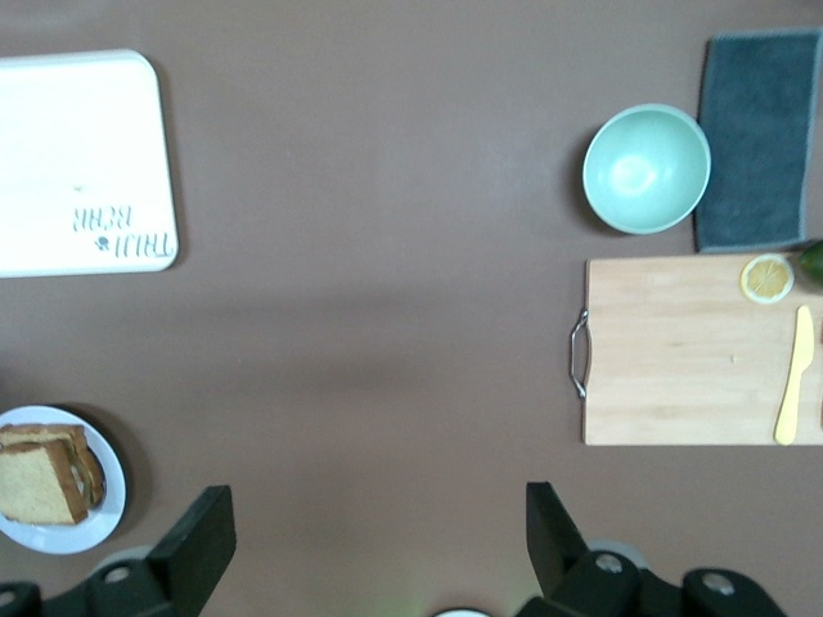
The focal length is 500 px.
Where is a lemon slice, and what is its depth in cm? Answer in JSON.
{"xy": [767, 277], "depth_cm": 58.0}
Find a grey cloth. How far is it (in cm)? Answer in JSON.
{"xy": [759, 97], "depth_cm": 55.7}
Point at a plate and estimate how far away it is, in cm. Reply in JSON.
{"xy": [46, 539], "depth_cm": 71.1}
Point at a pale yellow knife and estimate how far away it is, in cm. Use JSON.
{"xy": [804, 328], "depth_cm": 58.8}
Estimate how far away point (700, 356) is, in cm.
60.4
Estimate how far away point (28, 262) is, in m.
0.66
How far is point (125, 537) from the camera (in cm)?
73.0
